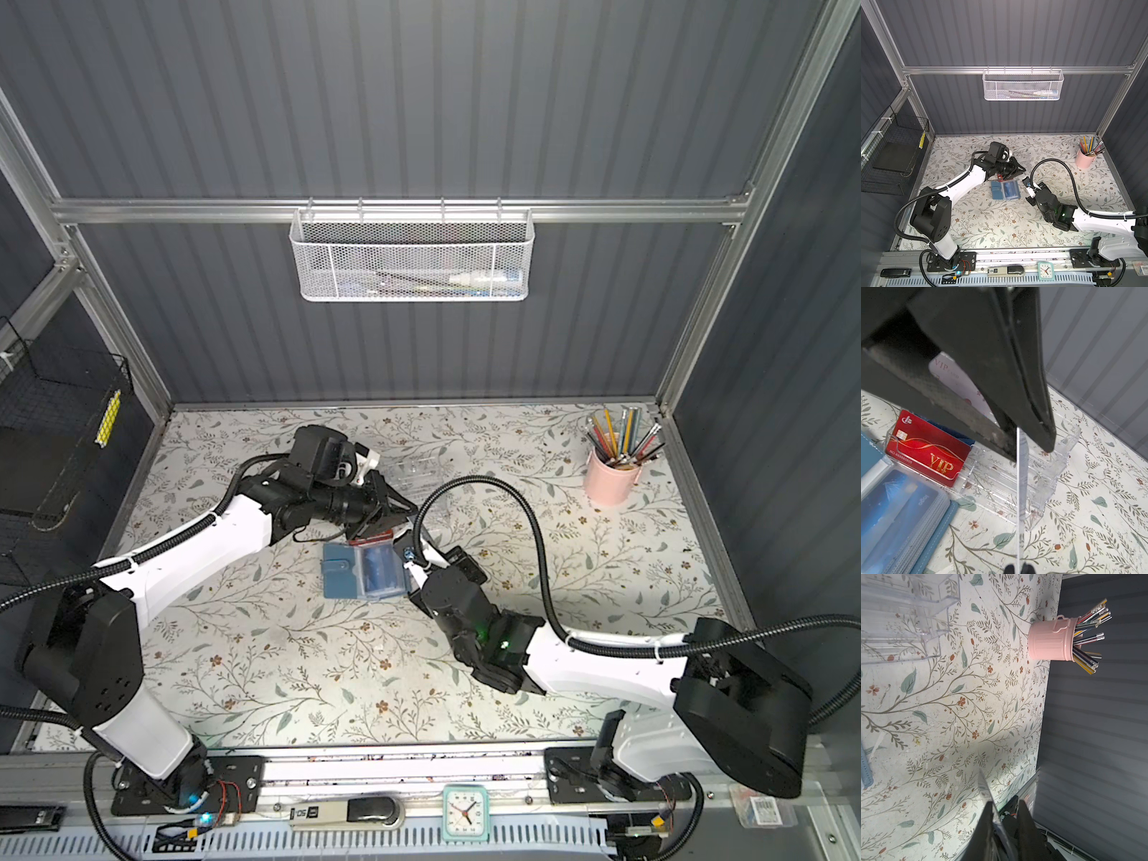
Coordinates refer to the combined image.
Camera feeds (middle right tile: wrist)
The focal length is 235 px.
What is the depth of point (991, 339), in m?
0.060
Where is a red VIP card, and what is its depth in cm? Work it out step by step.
Location: (930, 454)
Endpoints: (892, 430), (962, 469)
Apparent span = sqrt((962 - 892)^2 + (469 - 430)^2) = 80 px
Real span ≈ 8.7 cm
Distance = focal length * real span / apparent span = 235 * 8.7 / 80 = 25.6 cm
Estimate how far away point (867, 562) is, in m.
0.183
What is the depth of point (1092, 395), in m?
0.566
